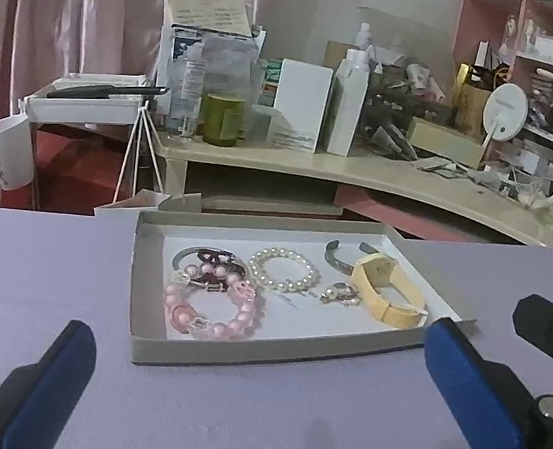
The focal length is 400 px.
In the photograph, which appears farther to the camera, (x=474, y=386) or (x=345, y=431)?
(x=345, y=431)

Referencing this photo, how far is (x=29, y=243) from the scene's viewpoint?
13.58 inches

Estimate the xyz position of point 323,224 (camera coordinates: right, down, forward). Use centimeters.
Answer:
(5.5, 0.0, 46.4)

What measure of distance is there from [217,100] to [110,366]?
586 mm

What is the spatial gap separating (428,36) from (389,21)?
146 mm

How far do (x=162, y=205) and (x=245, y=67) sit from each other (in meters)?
0.336

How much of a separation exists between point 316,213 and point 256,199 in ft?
0.446

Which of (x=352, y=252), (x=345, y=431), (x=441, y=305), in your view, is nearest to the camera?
(x=345, y=431)

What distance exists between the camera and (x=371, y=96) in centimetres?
103.5

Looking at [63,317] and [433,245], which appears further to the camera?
[433,245]

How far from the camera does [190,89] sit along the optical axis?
708 millimetres

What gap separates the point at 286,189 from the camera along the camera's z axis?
872mm

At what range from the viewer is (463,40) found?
117.6 cm

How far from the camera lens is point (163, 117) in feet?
2.484

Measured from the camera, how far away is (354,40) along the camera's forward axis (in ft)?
3.610

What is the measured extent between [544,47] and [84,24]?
1.228 m

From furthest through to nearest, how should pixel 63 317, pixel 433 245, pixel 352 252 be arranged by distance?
pixel 433 245 > pixel 352 252 > pixel 63 317

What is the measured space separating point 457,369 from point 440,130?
3.398 ft

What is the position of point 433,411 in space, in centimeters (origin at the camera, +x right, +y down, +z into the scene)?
(11.8, 14.0, 26.0)

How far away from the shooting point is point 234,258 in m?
0.401

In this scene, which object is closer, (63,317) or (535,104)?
(63,317)

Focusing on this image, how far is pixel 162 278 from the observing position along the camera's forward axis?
0.350 meters

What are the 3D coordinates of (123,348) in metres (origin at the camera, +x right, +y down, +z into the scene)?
(-0.109, 0.090, 0.263)
